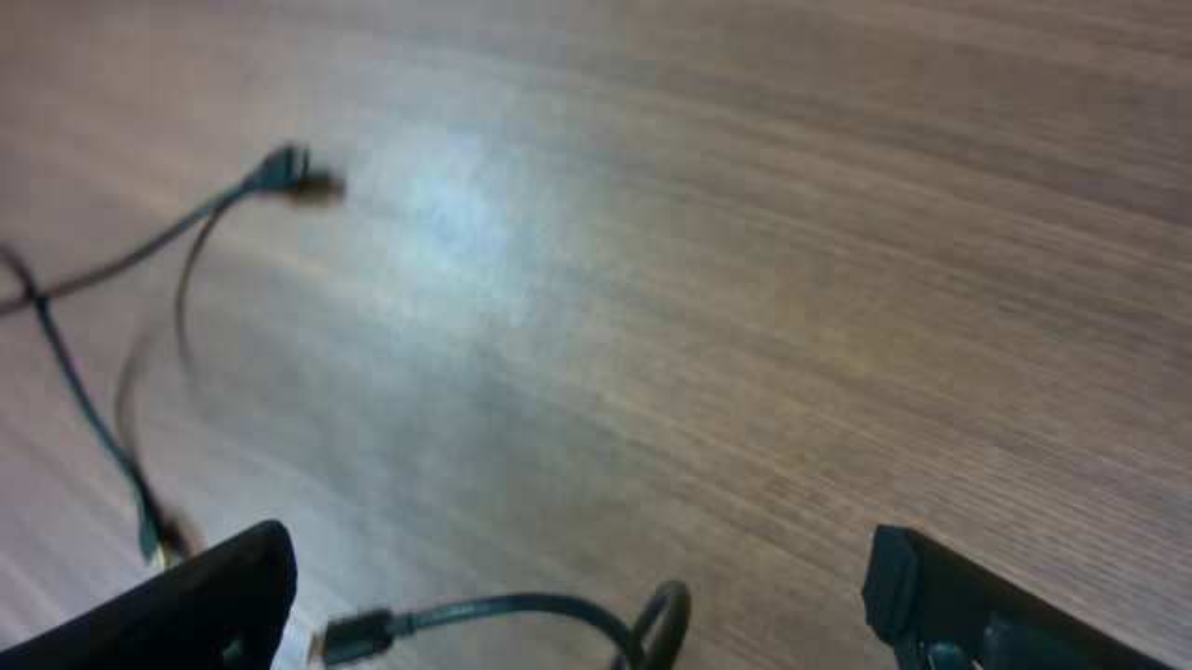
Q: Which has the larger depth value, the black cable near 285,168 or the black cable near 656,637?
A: the black cable near 285,168
